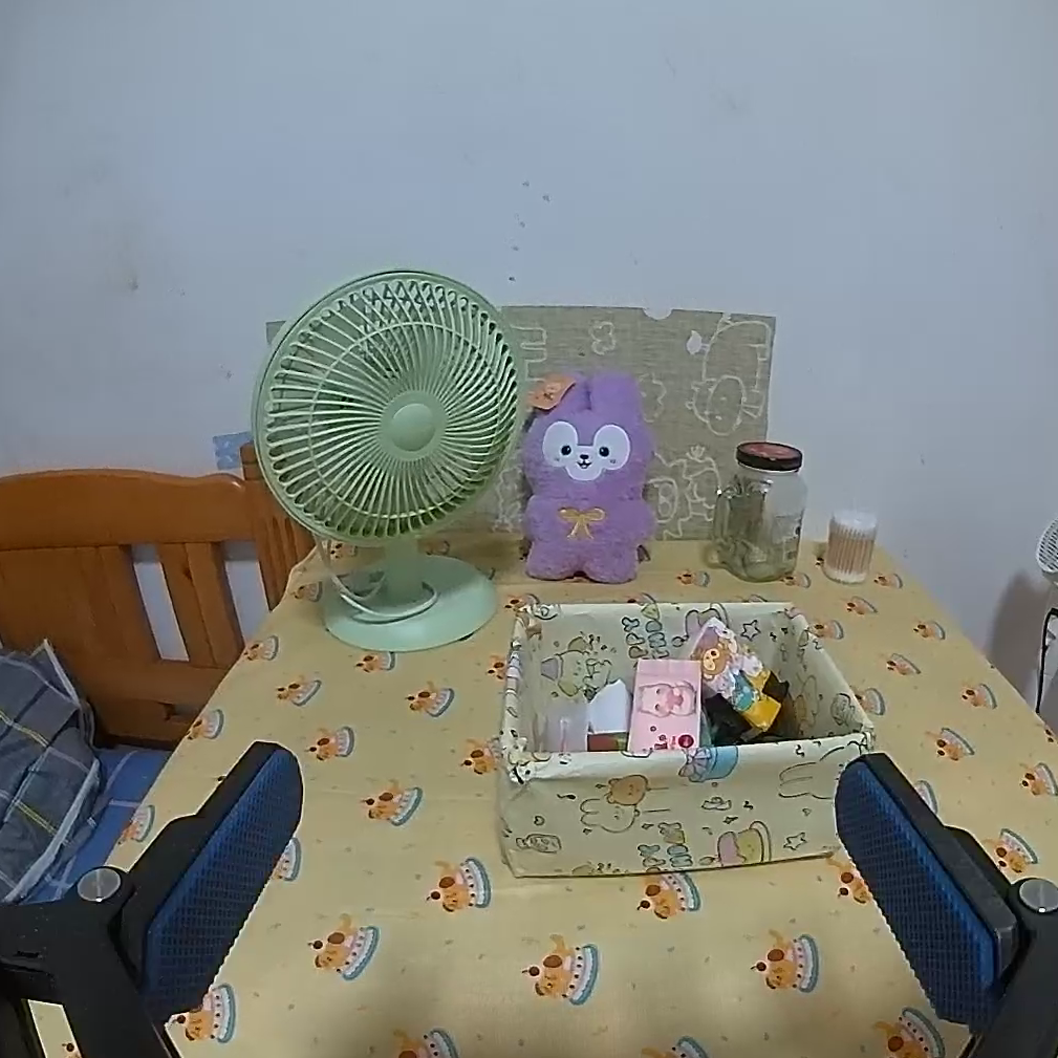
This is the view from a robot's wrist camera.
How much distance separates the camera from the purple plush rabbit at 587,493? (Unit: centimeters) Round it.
Approx. 65 cm

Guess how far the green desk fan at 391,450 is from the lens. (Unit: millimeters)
Approx. 439 mm

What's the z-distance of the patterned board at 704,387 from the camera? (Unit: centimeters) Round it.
Approx. 71 cm

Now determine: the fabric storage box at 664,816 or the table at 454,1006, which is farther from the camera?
The fabric storage box

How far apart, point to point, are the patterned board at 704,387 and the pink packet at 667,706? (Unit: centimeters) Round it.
Approx. 46 cm

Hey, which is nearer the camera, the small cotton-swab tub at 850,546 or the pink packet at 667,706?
The pink packet

